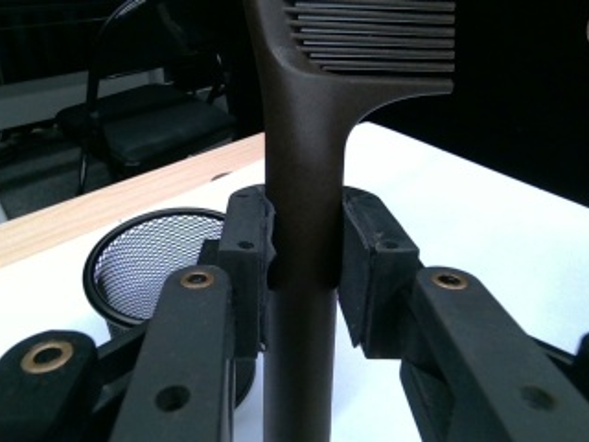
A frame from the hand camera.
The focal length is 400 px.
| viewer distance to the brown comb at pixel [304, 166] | 0.097 m. |
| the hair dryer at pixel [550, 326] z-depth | Not found. |
